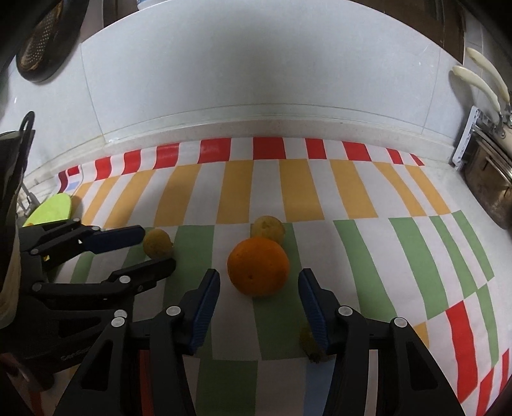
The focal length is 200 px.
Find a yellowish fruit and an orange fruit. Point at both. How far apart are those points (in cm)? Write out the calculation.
Yellowish fruit: at (269, 227), depth: about 14.3 cm
Orange fruit: at (258, 265), depth: about 11.3 cm
Gap in the image plane: about 2.2 cm
Depth gap = 14.3 - 11.3 = 3.0 cm
Distance = sqrt(gap in the image plane^2 + depth gap^2) = sqrt(2.2^2 + 3.0^2) = 3.7 cm
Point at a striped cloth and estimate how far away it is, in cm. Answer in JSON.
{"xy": [381, 236], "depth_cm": 16.5}
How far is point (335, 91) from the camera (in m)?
0.225
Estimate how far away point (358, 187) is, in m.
0.212
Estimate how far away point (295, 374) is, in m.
0.095
